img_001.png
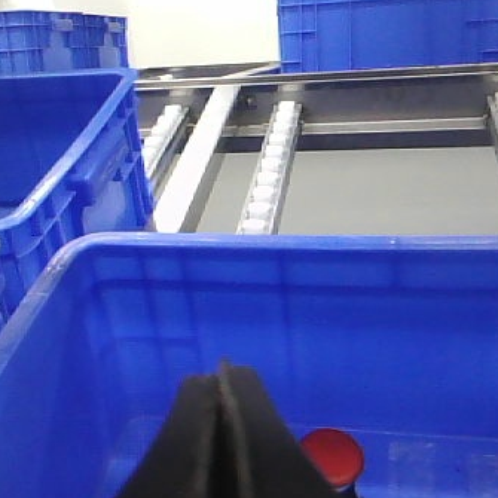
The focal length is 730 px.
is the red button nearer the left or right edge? right
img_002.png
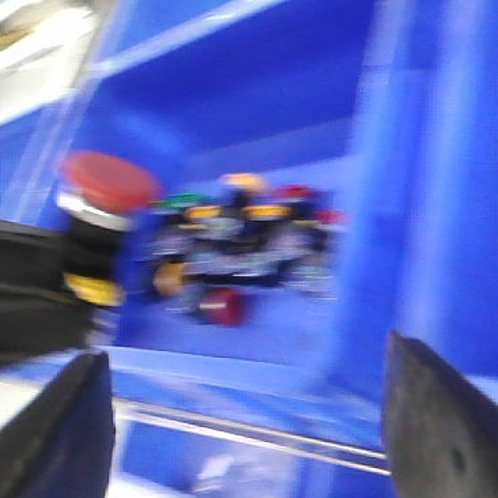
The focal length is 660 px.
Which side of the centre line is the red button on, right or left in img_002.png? left
